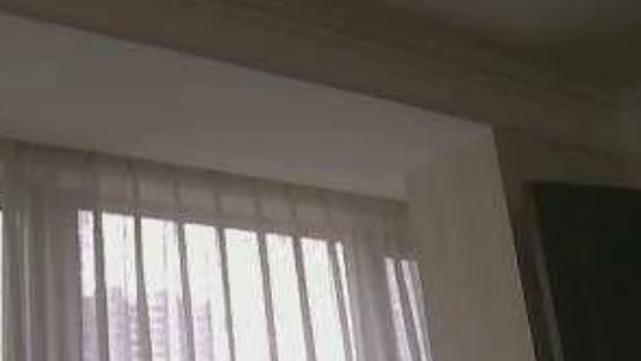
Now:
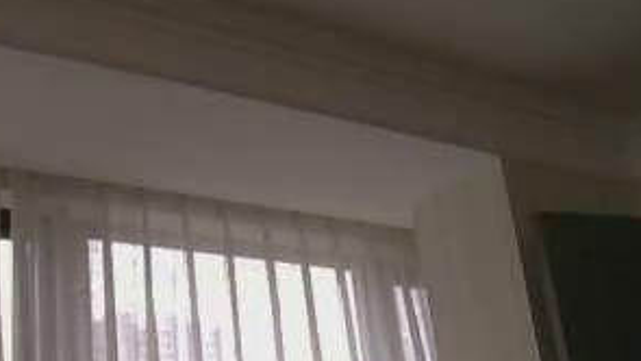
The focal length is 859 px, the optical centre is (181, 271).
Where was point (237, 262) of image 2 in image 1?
[228, 234]
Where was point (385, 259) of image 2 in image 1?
[376, 231]
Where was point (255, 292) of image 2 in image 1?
[246, 265]
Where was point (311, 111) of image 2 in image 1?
[303, 82]
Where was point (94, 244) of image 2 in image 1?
[84, 216]
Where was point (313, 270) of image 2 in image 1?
[305, 242]
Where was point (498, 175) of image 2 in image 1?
[490, 145]
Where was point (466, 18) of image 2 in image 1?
out of view
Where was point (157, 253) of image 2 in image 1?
[148, 224]
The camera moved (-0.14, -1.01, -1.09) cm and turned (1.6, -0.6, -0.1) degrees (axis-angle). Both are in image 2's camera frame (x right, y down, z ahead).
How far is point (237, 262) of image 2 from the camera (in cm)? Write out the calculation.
In image 1: (228, 234)
Lens distortion: small
Corrected for the turn = (228, 234) rotated by (-1.6, 0.6, 0.1) degrees = (237, 258)
Parallax in y = 258 − 262 = -4 px, too small to triangulate
Estimated depth ≈ 317.2 cm
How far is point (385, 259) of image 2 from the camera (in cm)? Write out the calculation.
In image 1: (376, 231)
Lens distortion: small
Corrected for the turn = (376, 231) rotated by (-1.6, 0.6, 0.1) degrees = (385, 255)
Parallax in y = 255 − 259 = -4 px, too small to triangulate
Estimated depth ≈ 354.1 cm
